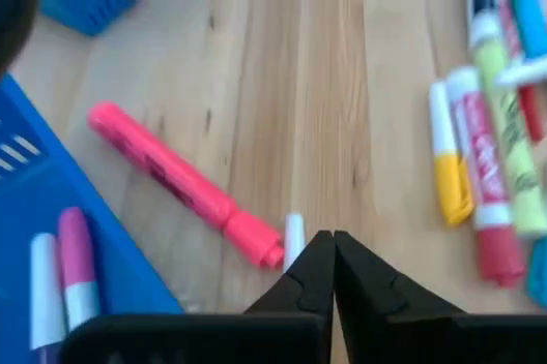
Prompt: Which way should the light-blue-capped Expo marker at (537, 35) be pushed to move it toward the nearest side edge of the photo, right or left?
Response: right

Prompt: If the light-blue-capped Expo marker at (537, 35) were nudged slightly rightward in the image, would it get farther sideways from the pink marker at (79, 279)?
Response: yes

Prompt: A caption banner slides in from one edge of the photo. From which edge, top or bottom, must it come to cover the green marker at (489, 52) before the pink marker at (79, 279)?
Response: top

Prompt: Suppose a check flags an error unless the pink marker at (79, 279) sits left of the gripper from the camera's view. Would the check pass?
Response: yes

